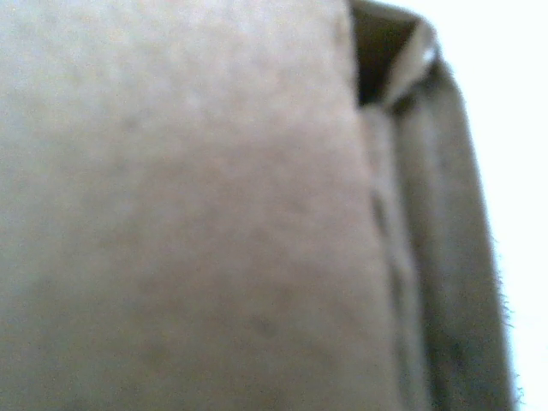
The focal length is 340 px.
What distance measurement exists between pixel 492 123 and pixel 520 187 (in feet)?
0.148

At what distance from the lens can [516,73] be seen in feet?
0.758

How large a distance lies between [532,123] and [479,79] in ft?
0.145

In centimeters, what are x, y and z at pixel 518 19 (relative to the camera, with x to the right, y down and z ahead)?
(16.6, -12.8, 22.7)

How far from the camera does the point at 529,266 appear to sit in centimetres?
18.4

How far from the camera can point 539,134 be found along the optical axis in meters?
0.216

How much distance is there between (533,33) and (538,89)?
0.039m

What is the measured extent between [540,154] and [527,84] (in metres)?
0.055

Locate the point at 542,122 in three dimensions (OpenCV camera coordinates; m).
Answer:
(0.177, -0.057, 0.219)

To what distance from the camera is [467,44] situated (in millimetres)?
229

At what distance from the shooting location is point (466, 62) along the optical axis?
0.749 feet

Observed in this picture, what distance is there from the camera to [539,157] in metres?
0.209

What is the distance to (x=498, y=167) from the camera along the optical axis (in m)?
0.204

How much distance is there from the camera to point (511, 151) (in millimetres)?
209

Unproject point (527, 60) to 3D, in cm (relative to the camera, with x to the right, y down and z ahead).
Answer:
(17.9, -10.4, 23.6)

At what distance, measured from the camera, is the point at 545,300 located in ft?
0.584
